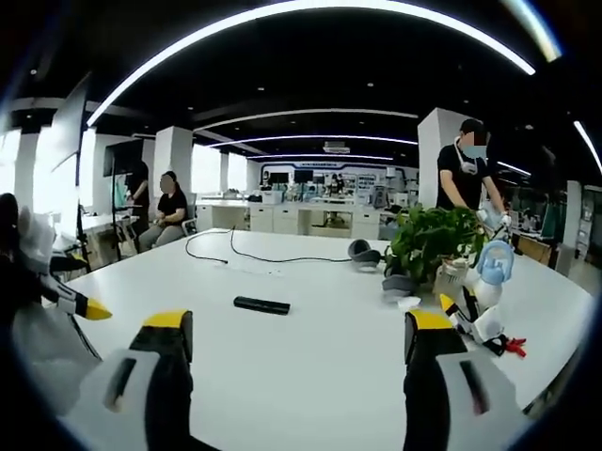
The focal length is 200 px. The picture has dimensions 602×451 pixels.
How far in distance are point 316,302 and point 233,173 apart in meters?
4.962

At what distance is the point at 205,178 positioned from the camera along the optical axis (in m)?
4.274

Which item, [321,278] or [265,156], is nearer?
[321,278]

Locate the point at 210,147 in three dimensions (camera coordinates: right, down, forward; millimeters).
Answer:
(-2165, -1914, 4221)

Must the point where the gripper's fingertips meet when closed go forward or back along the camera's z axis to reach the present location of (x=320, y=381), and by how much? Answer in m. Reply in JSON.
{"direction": "forward", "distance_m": 0.131}

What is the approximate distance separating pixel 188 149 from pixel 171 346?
4.217m

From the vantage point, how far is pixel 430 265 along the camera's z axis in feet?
1.615

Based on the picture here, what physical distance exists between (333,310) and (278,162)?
486.4 centimetres

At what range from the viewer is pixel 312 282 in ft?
2.118

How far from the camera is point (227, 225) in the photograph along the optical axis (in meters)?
3.168

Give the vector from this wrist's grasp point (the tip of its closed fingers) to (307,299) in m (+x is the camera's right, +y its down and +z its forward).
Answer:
(0.011, 0.150, 0.408)

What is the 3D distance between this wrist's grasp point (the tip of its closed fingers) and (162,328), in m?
0.097

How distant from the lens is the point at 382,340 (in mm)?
355

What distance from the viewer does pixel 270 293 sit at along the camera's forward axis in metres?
0.558

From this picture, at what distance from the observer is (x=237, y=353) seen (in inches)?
12.30

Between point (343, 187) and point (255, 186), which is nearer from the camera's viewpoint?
point (343, 187)

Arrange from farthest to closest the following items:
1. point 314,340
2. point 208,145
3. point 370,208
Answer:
point 208,145, point 370,208, point 314,340

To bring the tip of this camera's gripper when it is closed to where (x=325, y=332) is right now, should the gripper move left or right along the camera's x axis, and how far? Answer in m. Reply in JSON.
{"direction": "right", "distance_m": 0.048}

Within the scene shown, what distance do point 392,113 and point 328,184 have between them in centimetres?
232.2

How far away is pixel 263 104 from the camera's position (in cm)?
247.0

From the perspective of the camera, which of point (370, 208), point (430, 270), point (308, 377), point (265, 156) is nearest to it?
point (308, 377)

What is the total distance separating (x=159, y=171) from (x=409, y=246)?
4.082m

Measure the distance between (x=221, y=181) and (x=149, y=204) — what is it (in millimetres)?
2923

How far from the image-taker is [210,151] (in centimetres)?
427.5

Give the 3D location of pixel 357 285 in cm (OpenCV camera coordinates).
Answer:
(19.5, 19.5, 62.4)

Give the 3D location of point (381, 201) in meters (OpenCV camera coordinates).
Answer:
(1.198, -0.367, 2.720)

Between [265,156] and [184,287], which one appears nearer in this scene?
[184,287]
